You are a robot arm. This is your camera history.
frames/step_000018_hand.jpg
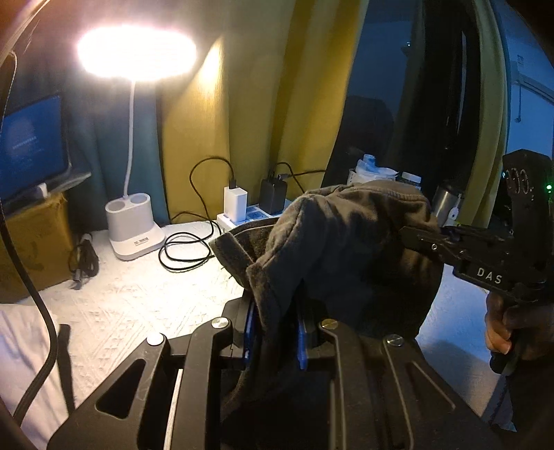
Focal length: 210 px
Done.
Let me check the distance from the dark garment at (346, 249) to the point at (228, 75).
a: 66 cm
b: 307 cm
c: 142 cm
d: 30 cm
d

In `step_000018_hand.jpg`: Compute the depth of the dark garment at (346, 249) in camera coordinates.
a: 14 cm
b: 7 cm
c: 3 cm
a

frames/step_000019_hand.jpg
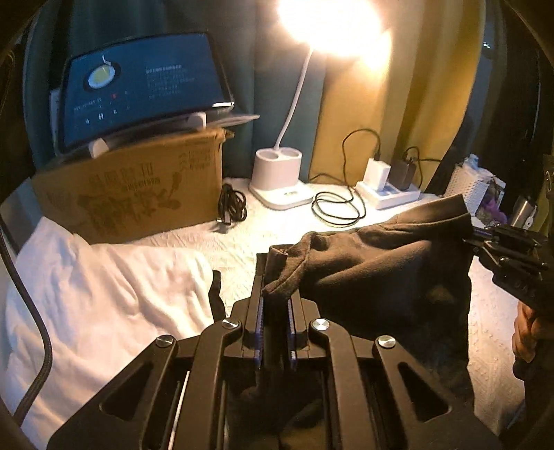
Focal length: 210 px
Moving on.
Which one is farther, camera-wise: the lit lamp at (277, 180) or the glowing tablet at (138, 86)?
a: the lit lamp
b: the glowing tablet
a

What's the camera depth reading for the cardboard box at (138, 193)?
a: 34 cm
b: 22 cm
b

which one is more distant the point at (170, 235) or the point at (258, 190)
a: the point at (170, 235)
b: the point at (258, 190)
b

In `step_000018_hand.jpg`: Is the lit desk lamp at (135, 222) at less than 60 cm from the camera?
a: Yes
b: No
a

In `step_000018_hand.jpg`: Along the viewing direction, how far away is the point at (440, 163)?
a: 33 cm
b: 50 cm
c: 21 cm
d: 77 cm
d

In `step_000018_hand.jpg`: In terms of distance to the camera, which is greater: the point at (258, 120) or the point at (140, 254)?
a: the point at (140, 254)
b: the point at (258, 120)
b

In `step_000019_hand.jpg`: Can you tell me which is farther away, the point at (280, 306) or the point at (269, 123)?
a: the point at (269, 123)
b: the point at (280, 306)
a

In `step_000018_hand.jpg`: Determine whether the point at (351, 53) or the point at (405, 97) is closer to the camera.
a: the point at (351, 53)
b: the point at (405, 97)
a

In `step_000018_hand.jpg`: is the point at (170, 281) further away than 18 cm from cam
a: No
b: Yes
b

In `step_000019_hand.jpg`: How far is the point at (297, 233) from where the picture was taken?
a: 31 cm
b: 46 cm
a

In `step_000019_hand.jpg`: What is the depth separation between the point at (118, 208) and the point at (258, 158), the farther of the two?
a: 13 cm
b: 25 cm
a

